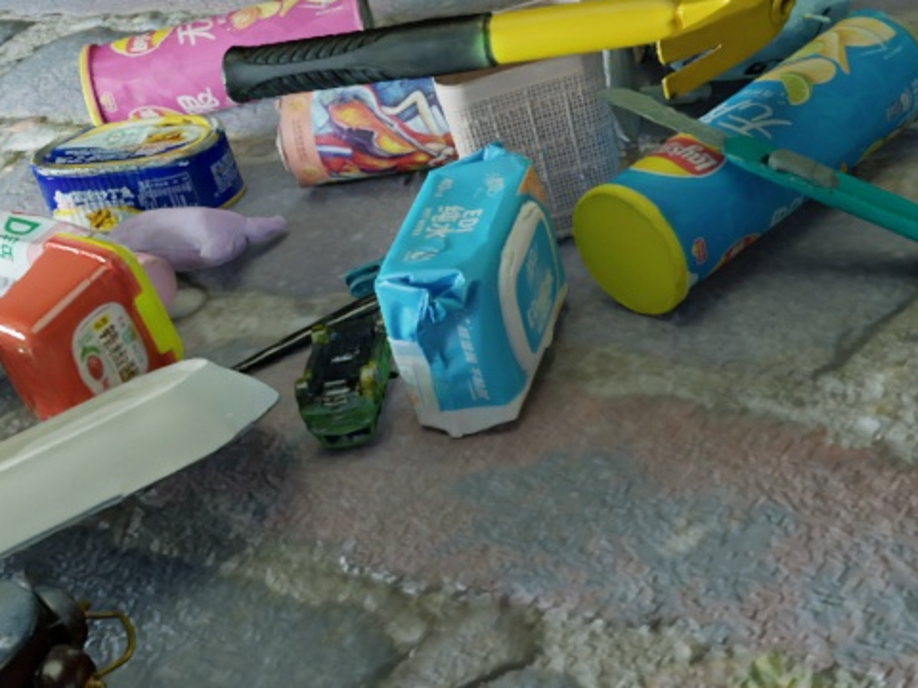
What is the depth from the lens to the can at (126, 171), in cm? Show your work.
Opposite edges: (39, 189), (232, 152)
True span across the line of sight ≈ 13.2 cm
Apparent span = √((232 − 39)² + (189 − 152)²) = 197 px
Focal length ≈ 1750 px
Distance from the camera = focal length × true span ÷ apparent span = 1750 × 13.2 ÷ 197 = 117.3 cm
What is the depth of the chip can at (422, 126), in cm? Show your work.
Opposite edges: (275, 144), (610, 110)
True span across the line of sight ≈ 20.7 cm
Apparent span = √((610 − 275)² + (144 − 110)²) = 337 px
Distance from the camera = focal length × true span ÷ apparent span = 1750 × 20.7 ÷ 337 = 107.5 cm
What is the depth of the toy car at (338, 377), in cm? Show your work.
Opposite edges: (372, 304), (327, 448)
True span across the line of sight ≈ 7.6 cm
Apparent span = √((372 − 327)² + (448 − 304)²) = 151 px
Distance from the camera = focal length × true span ÷ apparent span = 1750 × 7.6 ÷ 151 = 88.1 cm
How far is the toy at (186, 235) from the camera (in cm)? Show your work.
Opposite edges: (106, 235), (286, 225)
True span across the line of sight ≈ 11.1 cm
Apparent span = √((286 − 106)² + (235 − 225)²) = 180 px
Distance from the camera = focal length × true span ÷ apparent span = 1750 × 11.1 ÷ 180 = 107.9 cm
